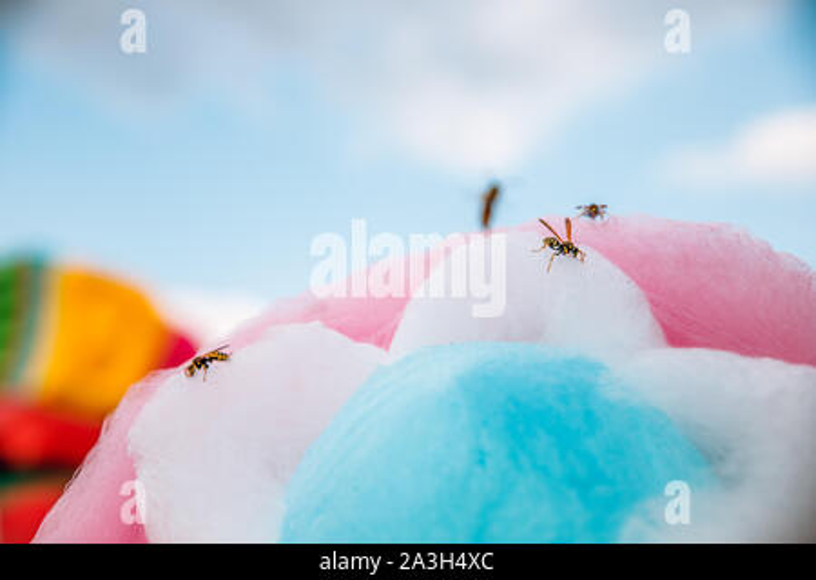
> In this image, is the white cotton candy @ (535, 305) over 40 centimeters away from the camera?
Nope
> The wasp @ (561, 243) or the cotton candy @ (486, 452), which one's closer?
cotton candy
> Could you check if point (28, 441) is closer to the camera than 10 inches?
Nope
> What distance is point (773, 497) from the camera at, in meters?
0.238
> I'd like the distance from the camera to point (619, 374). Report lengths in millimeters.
256
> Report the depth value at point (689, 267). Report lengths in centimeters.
29.5
